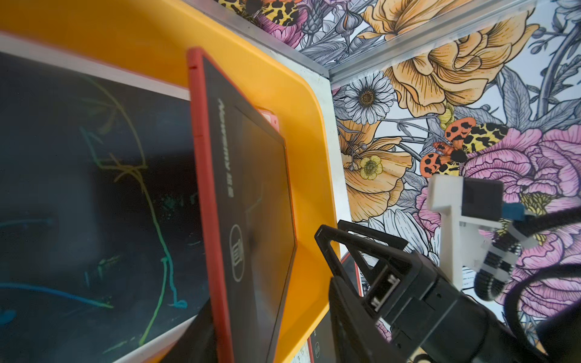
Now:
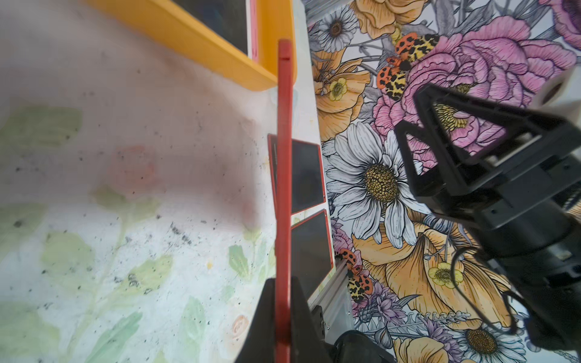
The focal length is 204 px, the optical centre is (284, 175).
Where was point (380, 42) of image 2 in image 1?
[425, 122]
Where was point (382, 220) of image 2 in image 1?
hidden
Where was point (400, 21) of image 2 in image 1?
[452, 100]
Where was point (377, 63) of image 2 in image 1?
[420, 146]
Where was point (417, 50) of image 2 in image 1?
[475, 140]
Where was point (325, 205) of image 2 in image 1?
hidden
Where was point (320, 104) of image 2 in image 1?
[350, 179]
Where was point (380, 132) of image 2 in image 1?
[425, 226]
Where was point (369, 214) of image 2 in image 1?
hidden
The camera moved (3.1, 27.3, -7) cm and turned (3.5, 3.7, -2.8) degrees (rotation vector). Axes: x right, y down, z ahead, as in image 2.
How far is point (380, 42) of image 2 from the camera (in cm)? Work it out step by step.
In image 1: (425, 122)
Lens distortion: small, but non-square pixels can throw off triangulation
Estimated depth ~ 55.5 cm
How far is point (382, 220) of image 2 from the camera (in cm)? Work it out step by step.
In image 1: hidden, so can't triangulate
Estimated depth ~ 57.7 cm
